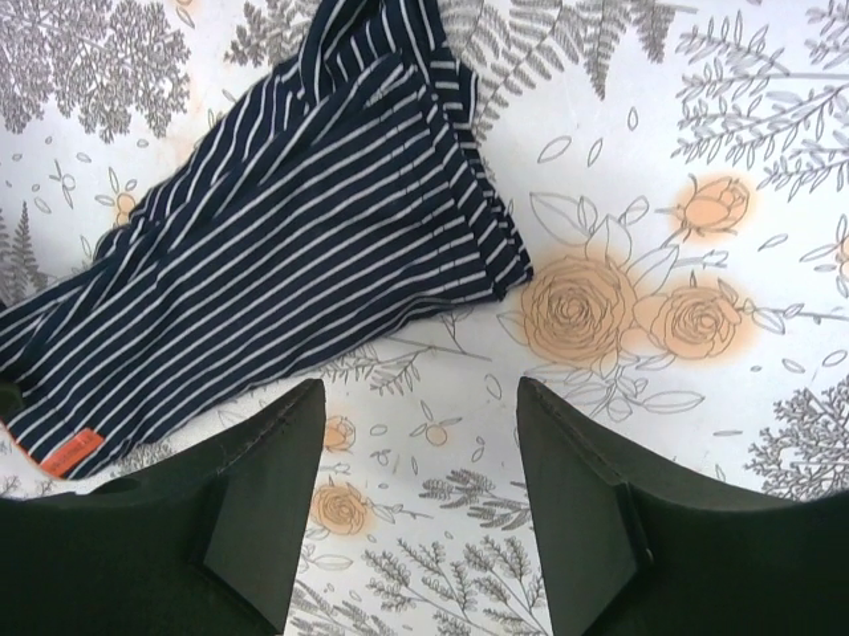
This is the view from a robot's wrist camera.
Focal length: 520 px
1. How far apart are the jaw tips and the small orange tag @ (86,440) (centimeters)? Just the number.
18.5
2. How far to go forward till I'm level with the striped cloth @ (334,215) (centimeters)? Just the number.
6.9
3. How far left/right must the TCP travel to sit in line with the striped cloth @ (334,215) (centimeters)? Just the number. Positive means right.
-3.1
